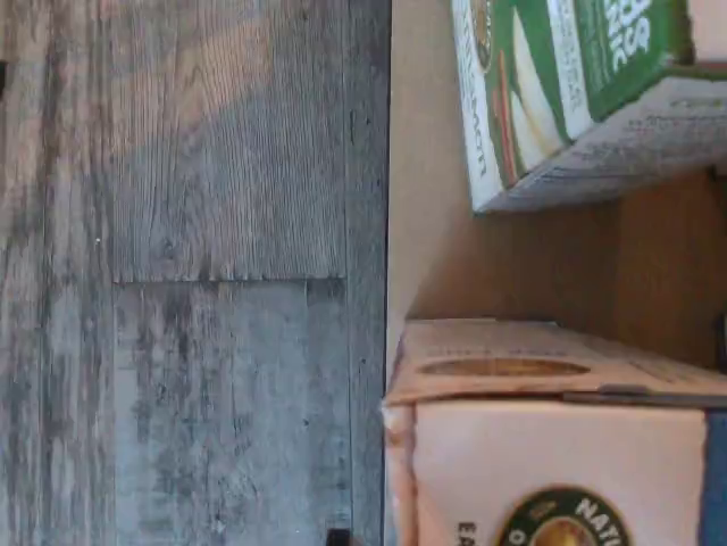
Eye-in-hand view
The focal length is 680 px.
**Estimate how far from the lens point (299, 488) is. (in millimeters)**
About 383 mm from the camera.

**How much distance separates the camera from point (319, 109)? (in millimeters)**
Close to 384 mm.

**Find the depth of point (379, 90). (in millimeters)**
Depth: 383 mm.

